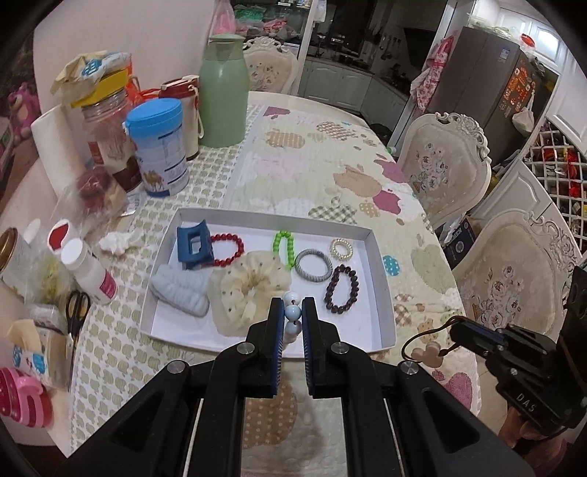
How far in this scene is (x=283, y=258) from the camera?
34.8 cm

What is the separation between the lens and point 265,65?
1084 millimetres

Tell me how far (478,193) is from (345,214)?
560 millimetres

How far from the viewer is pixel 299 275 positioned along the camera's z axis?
337mm

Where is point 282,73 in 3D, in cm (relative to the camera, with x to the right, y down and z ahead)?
(-7.5, -112.8, 115.6)

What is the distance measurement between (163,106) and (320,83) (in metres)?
3.170

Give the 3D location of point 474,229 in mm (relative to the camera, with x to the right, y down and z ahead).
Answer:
(1324, -127, 1256)

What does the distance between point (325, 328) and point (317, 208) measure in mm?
354

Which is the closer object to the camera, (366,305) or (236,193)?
(366,305)

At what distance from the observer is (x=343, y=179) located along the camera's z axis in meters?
0.504

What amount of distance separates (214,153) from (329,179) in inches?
10.95

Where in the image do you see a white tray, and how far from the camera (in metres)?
(381,293), 0.328 metres

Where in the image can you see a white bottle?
(90, 271)

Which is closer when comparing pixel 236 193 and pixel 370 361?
pixel 370 361

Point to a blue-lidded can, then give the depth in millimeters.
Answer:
(159, 146), 298 millimeters

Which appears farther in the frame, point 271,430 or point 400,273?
point 400,273

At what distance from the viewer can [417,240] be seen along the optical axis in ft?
1.441

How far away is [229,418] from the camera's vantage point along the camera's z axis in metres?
0.047

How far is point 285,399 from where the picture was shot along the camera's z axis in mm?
234

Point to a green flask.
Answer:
(223,91)

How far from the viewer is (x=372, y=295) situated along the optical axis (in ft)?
1.114

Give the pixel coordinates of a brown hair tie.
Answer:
[427, 346]
